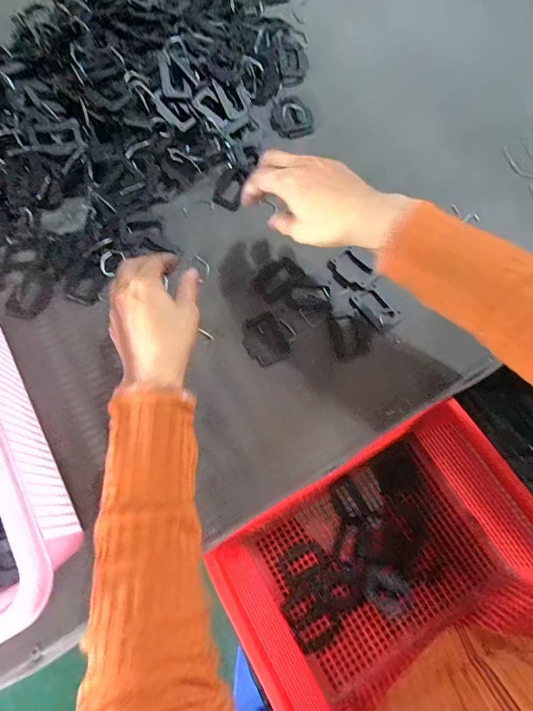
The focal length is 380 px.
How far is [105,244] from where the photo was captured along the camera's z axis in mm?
417

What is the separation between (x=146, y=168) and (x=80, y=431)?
11.71 inches

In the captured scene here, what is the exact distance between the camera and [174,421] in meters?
0.274

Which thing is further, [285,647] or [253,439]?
[285,647]

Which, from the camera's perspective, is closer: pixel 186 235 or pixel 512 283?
pixel 512 283

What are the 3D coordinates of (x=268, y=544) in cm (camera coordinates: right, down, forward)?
(0.3, 22.8, 45.6)

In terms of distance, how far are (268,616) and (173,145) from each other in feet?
1.764

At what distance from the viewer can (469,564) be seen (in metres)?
0.442

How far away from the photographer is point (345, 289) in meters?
0.401

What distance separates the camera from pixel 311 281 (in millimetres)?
404

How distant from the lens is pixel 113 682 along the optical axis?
0.216 meters

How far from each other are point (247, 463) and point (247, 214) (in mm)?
271

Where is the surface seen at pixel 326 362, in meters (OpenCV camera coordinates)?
(0.060, 0.007, 0.379)

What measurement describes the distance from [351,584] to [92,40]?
71.7 cm

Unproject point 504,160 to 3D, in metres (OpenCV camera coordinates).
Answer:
(0.287, -0.236, 0.455)

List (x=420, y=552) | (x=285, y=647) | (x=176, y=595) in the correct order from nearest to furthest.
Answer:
(x=176, y=595) < (x=285, y=647) < (x=420, y=552)

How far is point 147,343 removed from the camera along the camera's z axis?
0.281 meters

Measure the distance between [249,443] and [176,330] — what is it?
0.443 feet

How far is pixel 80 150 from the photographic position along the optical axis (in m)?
0.432

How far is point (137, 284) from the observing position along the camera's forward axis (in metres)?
0.299

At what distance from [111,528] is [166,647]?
3.11 inches

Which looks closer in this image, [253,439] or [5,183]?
[253,439]

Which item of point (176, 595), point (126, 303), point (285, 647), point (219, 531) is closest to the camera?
point (176, 595)
